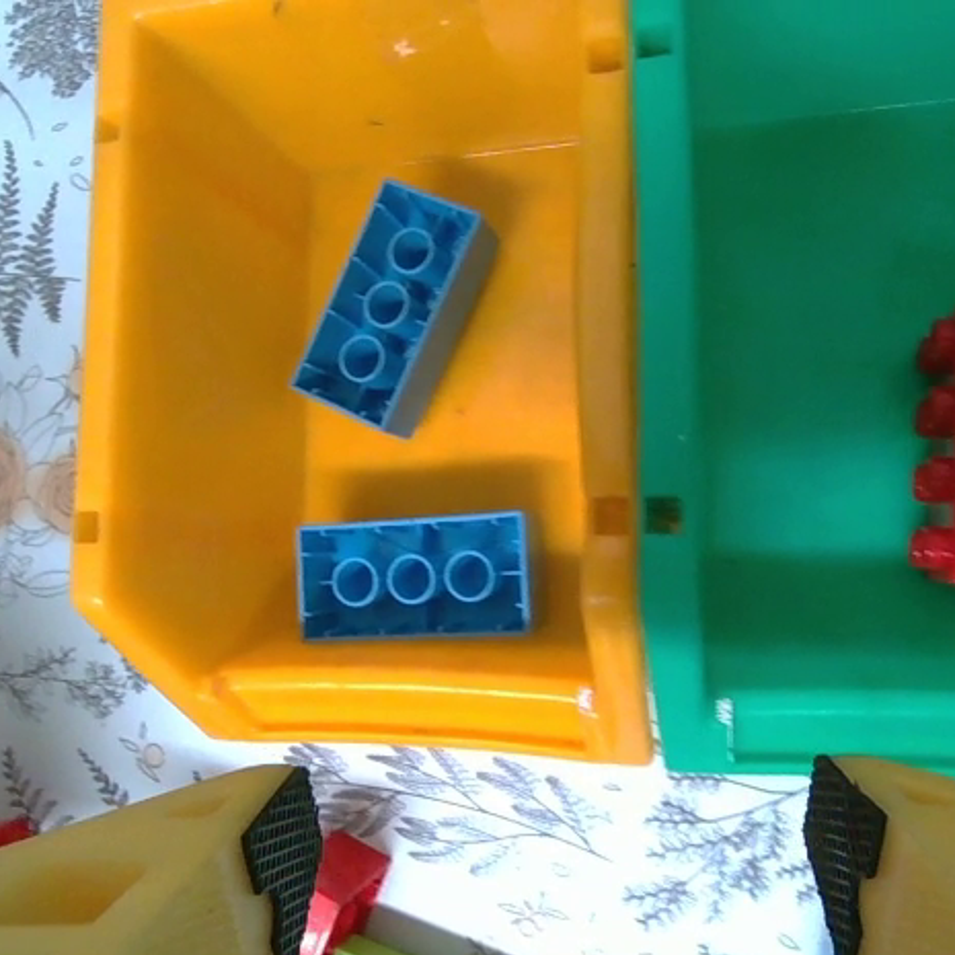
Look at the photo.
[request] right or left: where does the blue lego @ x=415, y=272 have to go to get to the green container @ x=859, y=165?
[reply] right
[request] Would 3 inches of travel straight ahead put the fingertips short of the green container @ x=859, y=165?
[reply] yes
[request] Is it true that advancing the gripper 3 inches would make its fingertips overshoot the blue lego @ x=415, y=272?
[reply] no
